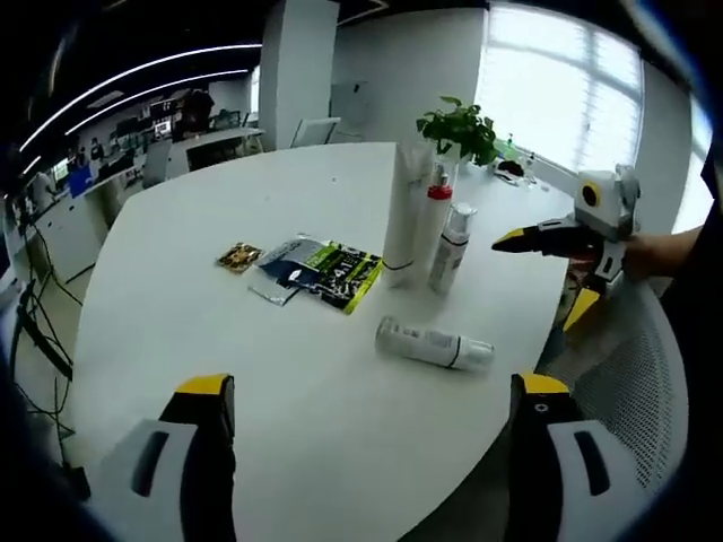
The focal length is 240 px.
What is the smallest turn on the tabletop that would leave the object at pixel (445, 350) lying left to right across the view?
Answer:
19 deg
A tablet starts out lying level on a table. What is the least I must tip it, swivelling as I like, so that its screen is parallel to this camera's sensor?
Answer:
51 deg
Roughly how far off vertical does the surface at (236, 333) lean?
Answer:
90 deg
